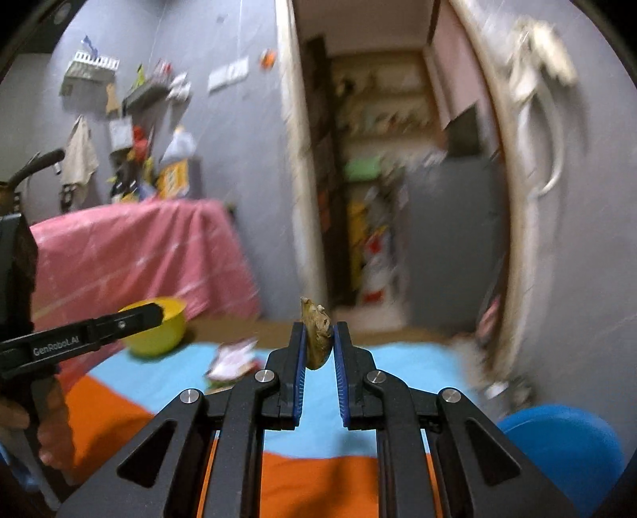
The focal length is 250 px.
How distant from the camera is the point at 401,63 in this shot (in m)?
1.463

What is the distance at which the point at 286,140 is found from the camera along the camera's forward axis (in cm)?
67.5

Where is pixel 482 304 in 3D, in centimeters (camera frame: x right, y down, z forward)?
(80.8, 18.9, 96.8)

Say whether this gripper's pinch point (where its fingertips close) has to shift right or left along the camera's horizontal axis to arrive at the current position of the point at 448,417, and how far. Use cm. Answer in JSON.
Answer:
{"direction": "right", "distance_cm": 3.8}

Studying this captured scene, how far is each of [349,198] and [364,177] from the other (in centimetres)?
23.7

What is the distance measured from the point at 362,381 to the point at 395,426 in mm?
26

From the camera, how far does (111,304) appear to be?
1.080 feet

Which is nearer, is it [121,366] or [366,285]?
[121,366]

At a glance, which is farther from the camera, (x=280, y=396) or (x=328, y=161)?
(x=328, y=161)

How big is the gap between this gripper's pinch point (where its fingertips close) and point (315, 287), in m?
0.655

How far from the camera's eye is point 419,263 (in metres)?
1.022

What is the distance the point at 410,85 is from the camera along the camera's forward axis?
1523 mm

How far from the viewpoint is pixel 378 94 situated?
161.6cm

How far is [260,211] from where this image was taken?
0.749 meters

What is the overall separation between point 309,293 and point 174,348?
0.497m

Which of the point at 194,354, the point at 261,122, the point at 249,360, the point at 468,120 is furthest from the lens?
the point at 468,120

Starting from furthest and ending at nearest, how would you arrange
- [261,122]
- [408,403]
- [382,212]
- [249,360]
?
[382,212]
[261,122]
[249,360]
[408,403]

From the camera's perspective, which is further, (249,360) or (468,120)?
(468,120)

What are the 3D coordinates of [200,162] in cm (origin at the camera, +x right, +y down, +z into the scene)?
(-32.7, -29.2, 59.7)

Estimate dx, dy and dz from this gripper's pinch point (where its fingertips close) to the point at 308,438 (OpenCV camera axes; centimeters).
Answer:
(-0.7, 10.9, 3.9)

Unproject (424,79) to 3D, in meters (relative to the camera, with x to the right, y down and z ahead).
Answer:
(0.903, -1.542, 1.437)

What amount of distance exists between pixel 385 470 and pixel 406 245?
1.118 m

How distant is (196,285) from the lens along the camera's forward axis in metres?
0.537

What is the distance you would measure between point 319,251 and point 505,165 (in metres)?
0.709

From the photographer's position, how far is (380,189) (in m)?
1.547

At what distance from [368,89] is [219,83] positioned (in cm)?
148.0

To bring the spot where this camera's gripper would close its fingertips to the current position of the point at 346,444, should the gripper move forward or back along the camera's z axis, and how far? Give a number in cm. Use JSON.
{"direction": "forward", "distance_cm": 2.1}
